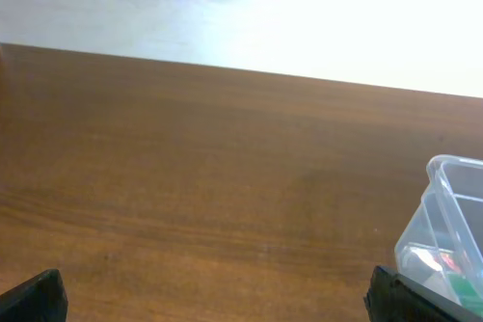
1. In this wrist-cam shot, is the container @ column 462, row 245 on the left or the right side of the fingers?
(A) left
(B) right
B
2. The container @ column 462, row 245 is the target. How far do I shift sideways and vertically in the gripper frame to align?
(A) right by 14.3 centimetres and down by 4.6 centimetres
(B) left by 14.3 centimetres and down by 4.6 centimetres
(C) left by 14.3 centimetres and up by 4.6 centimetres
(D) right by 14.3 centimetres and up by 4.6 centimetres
A
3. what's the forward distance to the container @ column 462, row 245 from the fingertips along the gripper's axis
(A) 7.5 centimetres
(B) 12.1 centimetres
A
